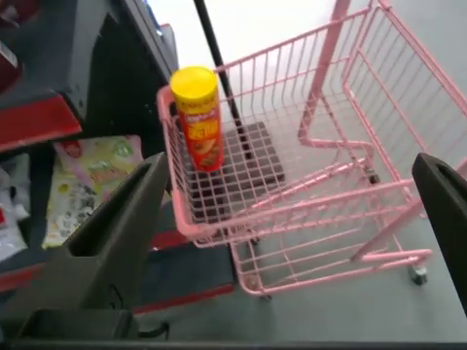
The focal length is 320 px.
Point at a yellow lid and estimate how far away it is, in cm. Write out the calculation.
Pixel: (194, 82)
Endpoints: (170, 83), (216, 83)
Apparent size = 216 - 170 = 46 px
Actual size ≈ 6.6 cm
Distance from the camera = focal length · actual size / apparent size = 320 · 6.6 / 46 = 45.9 cm
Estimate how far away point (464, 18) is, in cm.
166.5
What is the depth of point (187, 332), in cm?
103.4
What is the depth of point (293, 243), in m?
1.100
